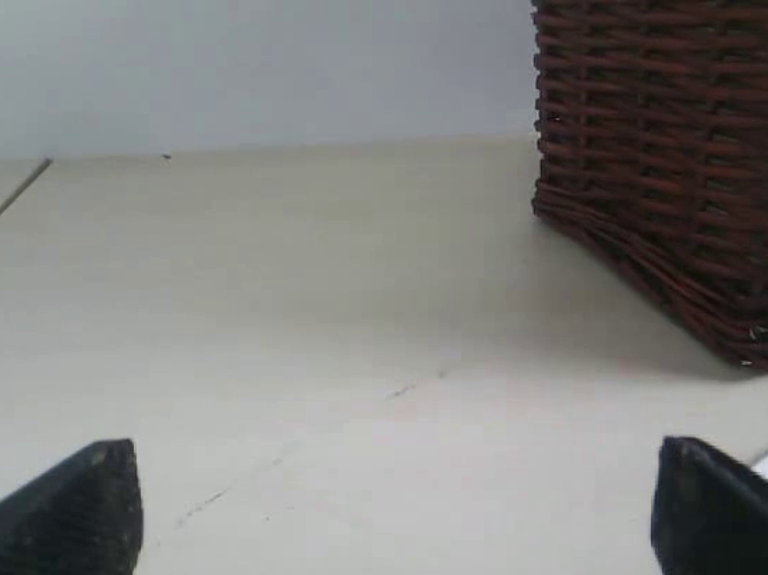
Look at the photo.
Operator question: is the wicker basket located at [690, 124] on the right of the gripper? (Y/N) Y.
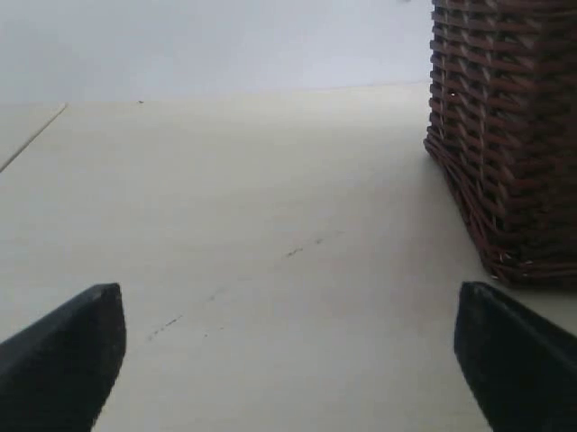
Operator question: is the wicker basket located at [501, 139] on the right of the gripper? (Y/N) Y.
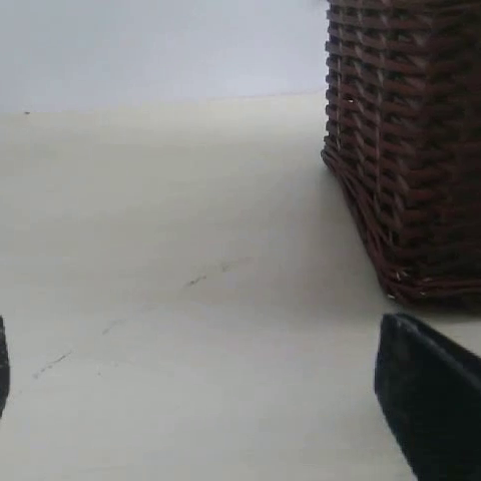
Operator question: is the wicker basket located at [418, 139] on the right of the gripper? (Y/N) Y.
